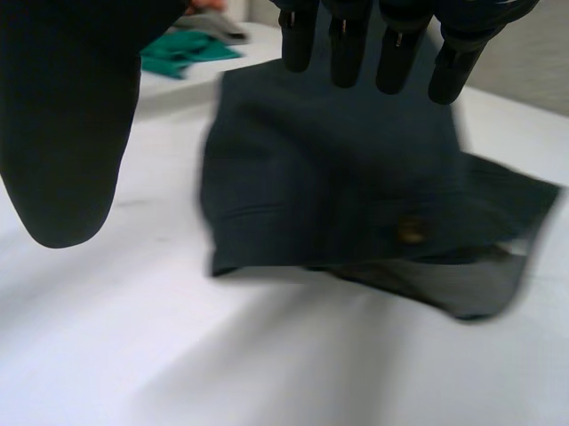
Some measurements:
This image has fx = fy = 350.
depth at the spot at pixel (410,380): 8.0 in.
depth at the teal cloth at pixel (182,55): 22.8 in.
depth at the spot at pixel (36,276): 9.4 in.
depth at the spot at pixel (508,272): 10.7 in.
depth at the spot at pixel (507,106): 24.1 in.
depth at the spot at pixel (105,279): 9.5 in.
